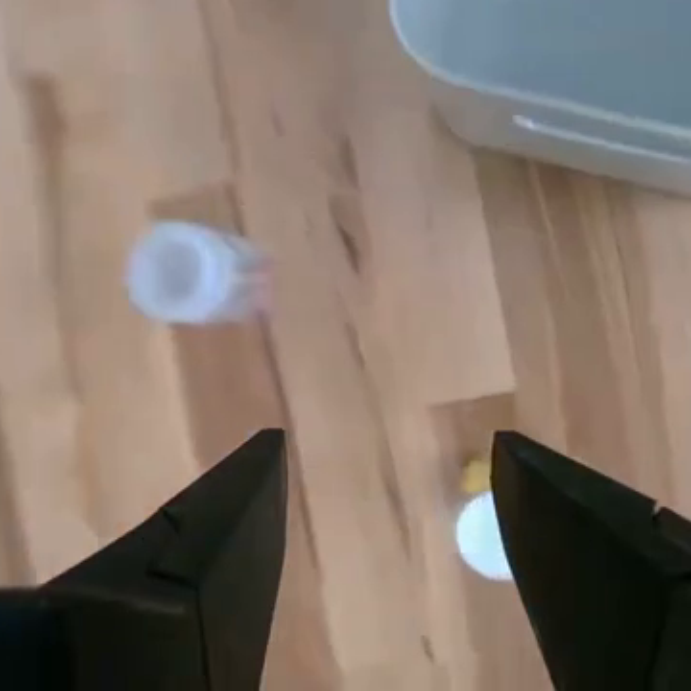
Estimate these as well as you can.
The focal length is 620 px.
Ignoring left-right and up-down, how far ahead of the fingers along the approach axis is the small whitish pill bottle seen at (194,277) (centimeters)? No need to be exact. Just the number.
9
Relative to the gripper, how far over to the left or right is the small whitish pill bottle seen at (194,277) (centimeters)? No need to be exact. Just the number. Positive means left.
6
